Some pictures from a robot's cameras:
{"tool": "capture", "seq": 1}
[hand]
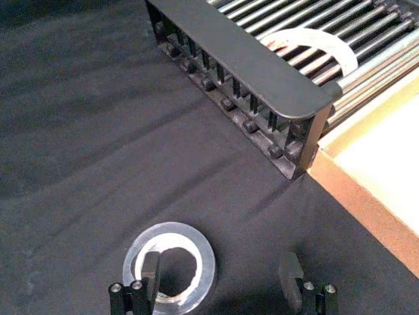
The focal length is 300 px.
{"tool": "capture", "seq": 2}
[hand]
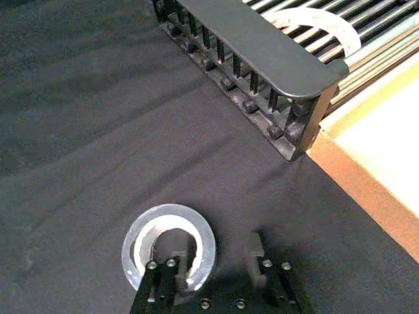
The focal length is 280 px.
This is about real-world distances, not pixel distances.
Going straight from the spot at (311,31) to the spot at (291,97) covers 16cm.
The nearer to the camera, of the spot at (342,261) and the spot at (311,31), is the spot at (342,261).
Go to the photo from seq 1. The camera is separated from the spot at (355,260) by 20cm.
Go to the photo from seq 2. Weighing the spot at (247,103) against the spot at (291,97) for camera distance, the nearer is the spot at (291,97).
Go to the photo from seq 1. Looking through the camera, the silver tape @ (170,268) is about 21cm away.
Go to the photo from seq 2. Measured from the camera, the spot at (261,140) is 23cm away.
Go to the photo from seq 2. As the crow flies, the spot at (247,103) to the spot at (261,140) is 3cm.
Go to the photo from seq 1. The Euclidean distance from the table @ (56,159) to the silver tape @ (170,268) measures 15cm.
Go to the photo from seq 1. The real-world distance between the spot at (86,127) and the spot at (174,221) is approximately 14cm.
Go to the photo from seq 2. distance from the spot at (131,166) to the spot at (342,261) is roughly 17cm
